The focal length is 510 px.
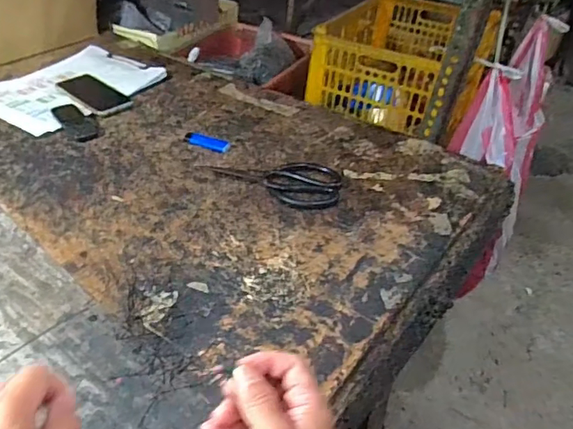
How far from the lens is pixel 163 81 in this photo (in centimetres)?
102.2

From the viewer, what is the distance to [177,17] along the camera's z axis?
4.436 feet

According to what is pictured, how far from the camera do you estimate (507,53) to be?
1113 millimetres

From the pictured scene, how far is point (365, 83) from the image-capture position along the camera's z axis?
3.309 ft

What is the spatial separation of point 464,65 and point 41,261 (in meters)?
0.657

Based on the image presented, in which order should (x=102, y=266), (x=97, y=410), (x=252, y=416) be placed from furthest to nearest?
1. (x=102, y=266)
2. (x=97, y=410)
3. (x=252, y=416)

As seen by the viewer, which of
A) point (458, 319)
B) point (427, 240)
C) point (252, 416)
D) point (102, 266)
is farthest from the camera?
point (458, 319)

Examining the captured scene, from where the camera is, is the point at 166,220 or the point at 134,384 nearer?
the point at 134,384

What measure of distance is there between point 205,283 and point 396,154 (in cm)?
40.0

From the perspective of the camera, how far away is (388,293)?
588mm

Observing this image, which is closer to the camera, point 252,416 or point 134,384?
point 252,416

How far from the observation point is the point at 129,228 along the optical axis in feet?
2.166

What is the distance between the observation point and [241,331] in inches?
21.07

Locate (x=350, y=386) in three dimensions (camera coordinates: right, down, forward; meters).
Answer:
(0.063, 0.171, 0.508)

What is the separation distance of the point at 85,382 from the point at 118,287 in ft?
0.422

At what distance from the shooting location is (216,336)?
53.1 centimetres

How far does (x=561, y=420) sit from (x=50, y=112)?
4.485 ft

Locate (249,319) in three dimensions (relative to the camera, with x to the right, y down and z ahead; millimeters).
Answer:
(-41, 114, 547)

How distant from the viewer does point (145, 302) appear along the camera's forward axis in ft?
1.840

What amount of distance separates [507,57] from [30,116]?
95.6cm

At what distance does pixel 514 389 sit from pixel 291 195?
1001 millimetres

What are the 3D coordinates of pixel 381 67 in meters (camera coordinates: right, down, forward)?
(0.177, -0.279, 0.974)

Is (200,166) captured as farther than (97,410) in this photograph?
Yes
